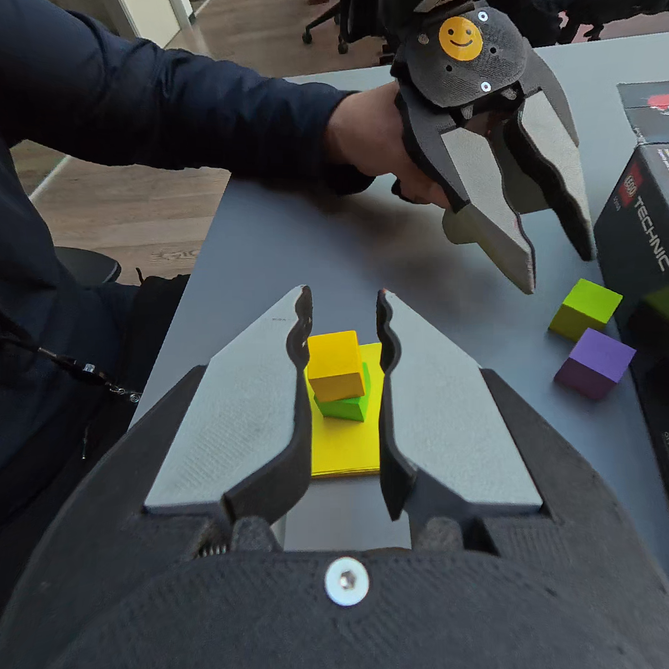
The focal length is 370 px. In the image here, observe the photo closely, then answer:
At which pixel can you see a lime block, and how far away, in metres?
(585,308), 0.210 metres

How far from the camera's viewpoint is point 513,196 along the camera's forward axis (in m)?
0.246

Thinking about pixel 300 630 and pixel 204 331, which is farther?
pixel 204 331

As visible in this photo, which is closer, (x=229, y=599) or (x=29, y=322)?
(x=229, y=599)

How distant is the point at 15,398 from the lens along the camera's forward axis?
1.110 ft

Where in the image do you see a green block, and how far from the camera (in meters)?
[346,405], 0.193 meters

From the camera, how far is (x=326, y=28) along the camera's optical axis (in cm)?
284.8

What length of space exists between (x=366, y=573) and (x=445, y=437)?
0.106ft

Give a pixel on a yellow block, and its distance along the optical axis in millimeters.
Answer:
[334,365], 174 millimeters

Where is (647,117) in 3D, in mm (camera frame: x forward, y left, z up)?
(227, -201, 139)

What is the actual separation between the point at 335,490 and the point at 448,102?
21.7cm

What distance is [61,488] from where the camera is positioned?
372mm

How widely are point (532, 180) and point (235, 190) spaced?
0.904 feet

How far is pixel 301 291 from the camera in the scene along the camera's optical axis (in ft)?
0.424

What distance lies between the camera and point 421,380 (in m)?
0.090

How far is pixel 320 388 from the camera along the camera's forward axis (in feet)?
0.594

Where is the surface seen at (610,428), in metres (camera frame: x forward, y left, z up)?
(0.194, -0.150, -0.051)

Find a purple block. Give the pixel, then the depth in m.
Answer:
(594, 360), 0.191 m

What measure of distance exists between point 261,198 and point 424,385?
1.062 feet

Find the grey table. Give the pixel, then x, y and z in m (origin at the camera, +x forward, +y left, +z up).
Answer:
(268, 232), at (0.331, 0.059, 0.092)

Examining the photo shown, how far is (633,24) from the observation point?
1.976 m
